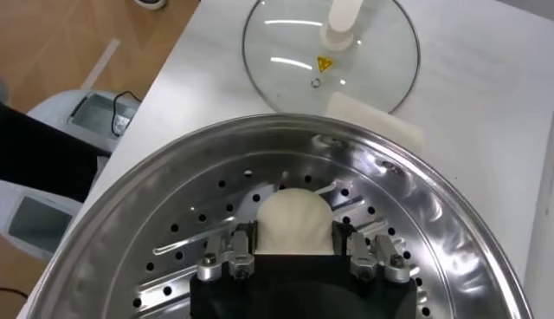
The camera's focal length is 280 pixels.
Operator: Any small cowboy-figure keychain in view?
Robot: No
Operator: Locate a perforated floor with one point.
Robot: <209, 225>
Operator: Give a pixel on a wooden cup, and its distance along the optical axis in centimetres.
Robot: I don't see a wooden cup.
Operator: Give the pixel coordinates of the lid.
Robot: <286, 53>
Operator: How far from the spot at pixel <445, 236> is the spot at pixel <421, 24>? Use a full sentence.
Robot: The 3D distance between the spot at pixel <421, 24> and the spot at pixel <445, 236> comes to 40.4 centimeters.
